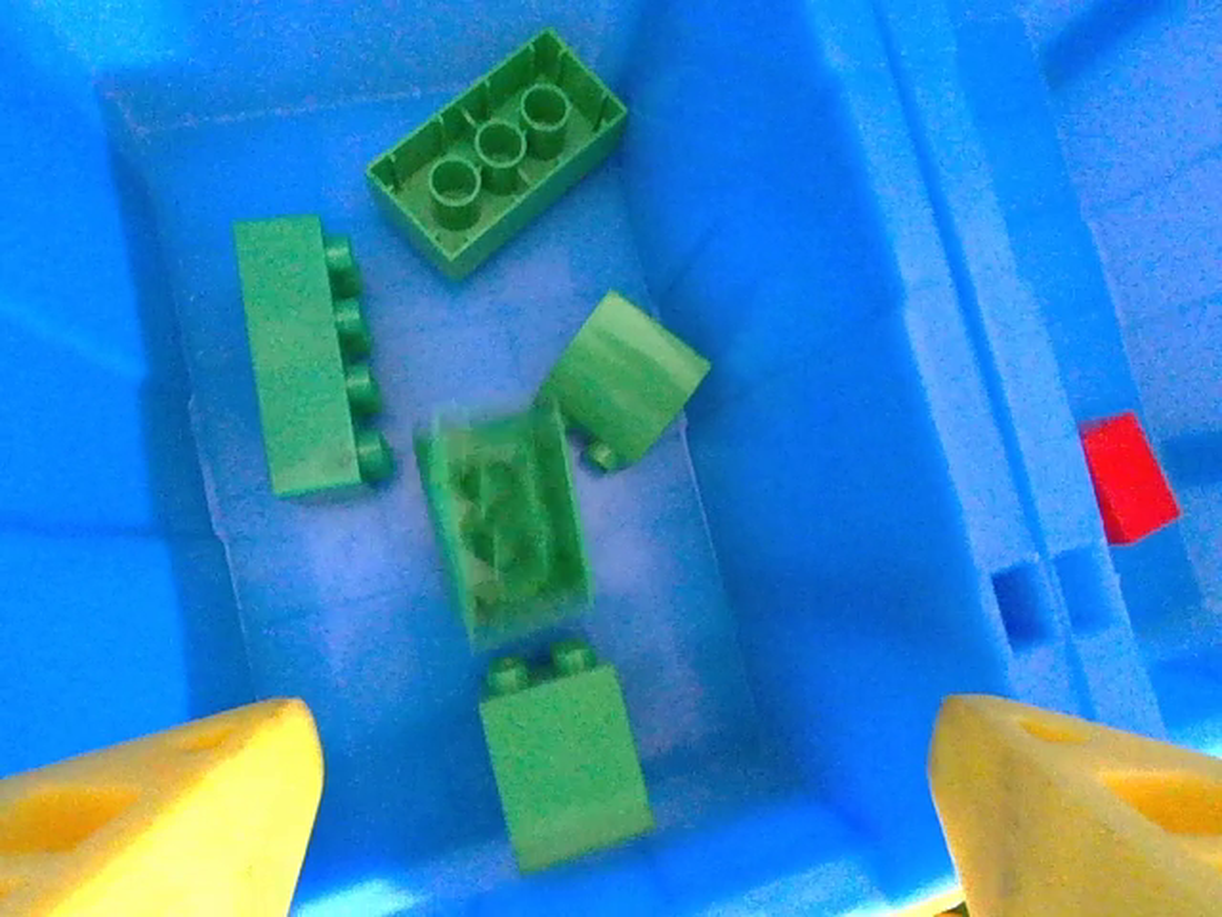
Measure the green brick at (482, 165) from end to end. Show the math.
True size ≈ 6.4 cm
Endpoints: (405, 230), (593, 73)
Size in pixels = sqrt((593 - 405)^2 + (230 - 73)^2) = 245 px
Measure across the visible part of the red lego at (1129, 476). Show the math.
True size ≈ 3.4 cm
Endpoints: (1113, 418), (1146, 536)
Size in pixels = sqrt((1146 - 1113)^2 + (536 - 418)^2) = 123 px
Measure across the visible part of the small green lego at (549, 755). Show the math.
True size ≈ 3.0 cm
Endpoints: (495, 769), (630, 735)
Size in pixels = sqrt((630 - 495)^2 + (769 - 735)^2) = 139 px
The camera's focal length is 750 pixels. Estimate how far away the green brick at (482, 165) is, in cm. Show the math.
Depth = focal length * true size / size in pixels = 750 * 6.4 / 245 = 19.6 cm
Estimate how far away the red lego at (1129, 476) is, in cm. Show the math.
Depth = focal length * true size / size in pixels = 750 * 3.4 / 123 = 20.7 cm
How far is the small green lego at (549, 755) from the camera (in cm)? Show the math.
Depth = focal length * true size / size in pixels = 750 * 3.0 / 139 = 16.2 cm
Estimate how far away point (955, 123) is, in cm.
11.3
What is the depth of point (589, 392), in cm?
18.9
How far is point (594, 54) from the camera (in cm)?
20.2
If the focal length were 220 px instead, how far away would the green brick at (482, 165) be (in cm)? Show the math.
Depth = focal length * true size / size in pixels = 220 * 6.4 / 245 = 5.7 cm
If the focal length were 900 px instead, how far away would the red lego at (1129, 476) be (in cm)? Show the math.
Depth = focal length * true size / size in pixels = 900 * 3.4 / 123 = 24.9 cm
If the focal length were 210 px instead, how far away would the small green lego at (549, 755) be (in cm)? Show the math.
Depth = focal length * true size / size in pixels = 210 * 3.0 / 139 = 4.5 cm
